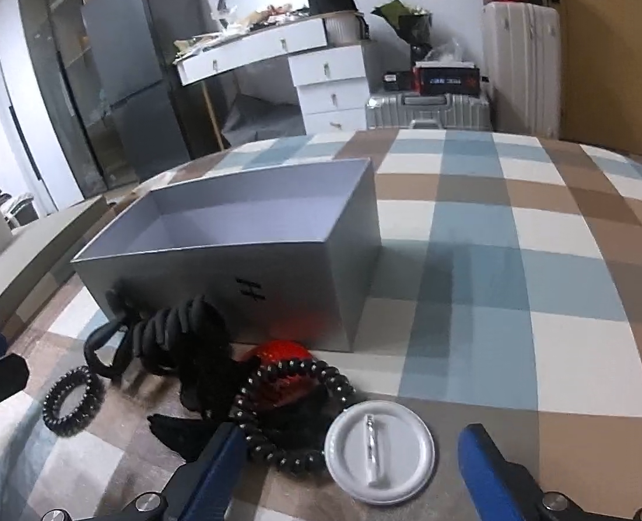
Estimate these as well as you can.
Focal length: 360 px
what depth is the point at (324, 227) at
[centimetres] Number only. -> 24.8
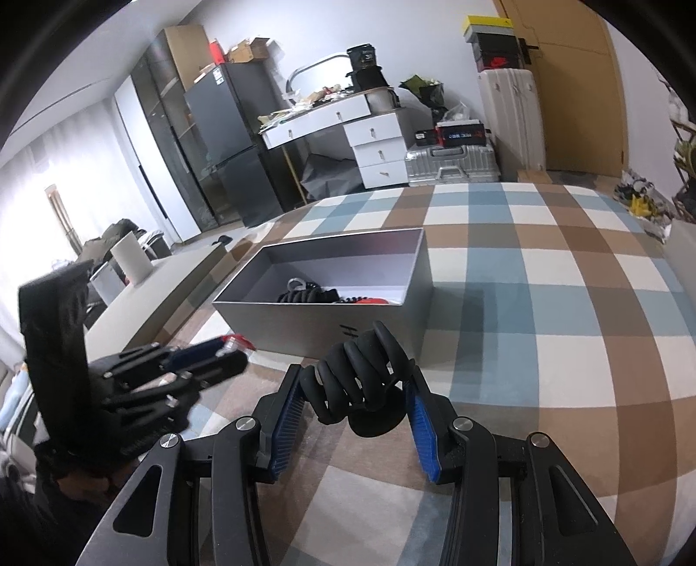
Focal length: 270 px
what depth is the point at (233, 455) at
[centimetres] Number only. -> 5.9
